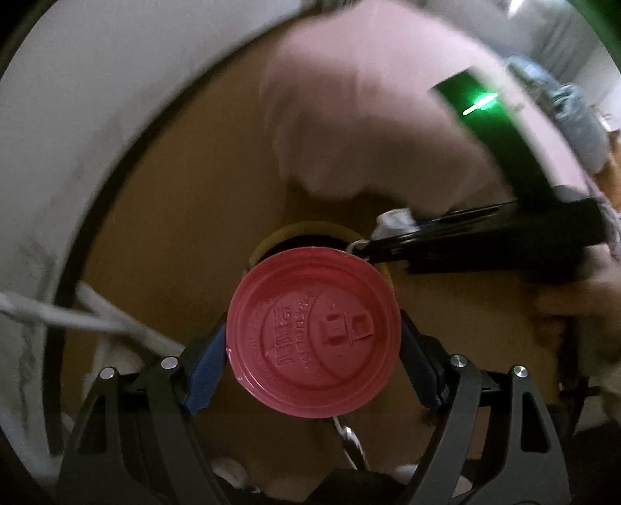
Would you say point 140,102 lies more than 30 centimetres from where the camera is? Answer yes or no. Yes.
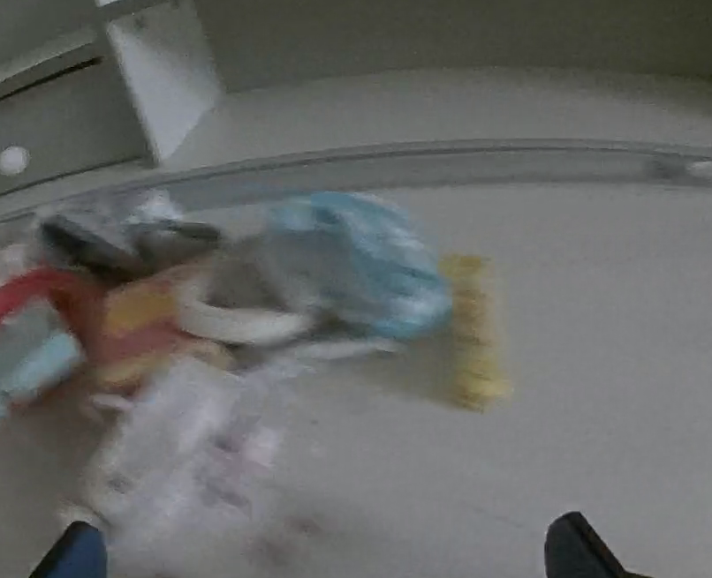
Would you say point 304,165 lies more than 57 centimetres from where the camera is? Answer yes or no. No.
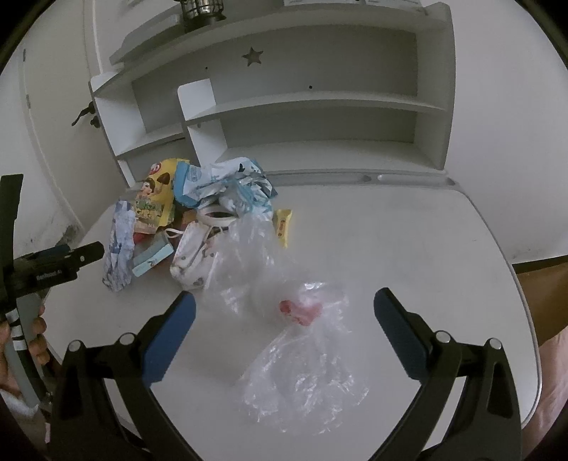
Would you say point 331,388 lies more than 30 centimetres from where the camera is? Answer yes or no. No.
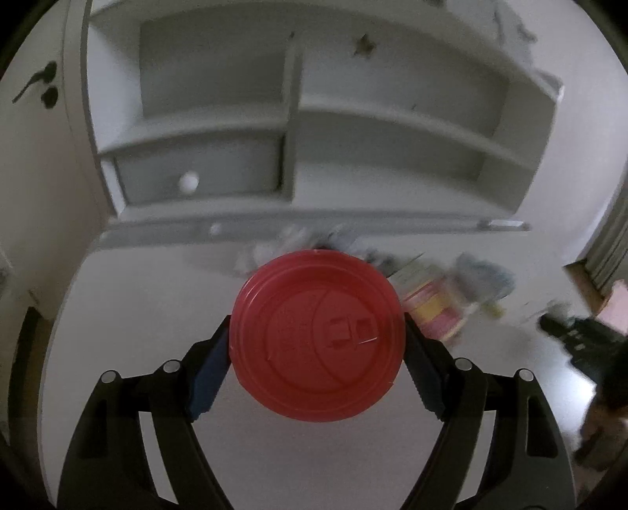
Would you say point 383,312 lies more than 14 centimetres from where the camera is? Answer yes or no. No.
